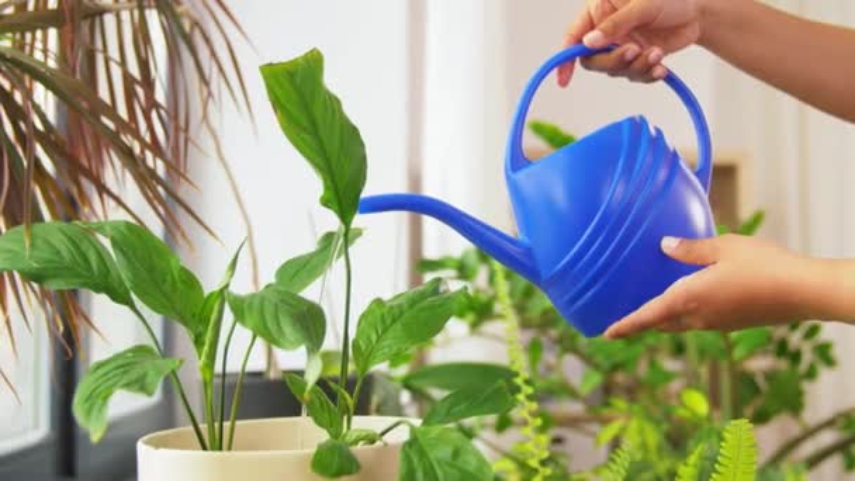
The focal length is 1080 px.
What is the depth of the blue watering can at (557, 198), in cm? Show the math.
Edges: (360, 211), (708, 127)
Physical size ≈ 24.6 cm
Apparent size = √((708 − 360)² + (211 − 127)²) = 358 px
Depth = focal length × physical size ÷ apparent size = 1080 × 24.6 ÷ 358 = 74.2 cm
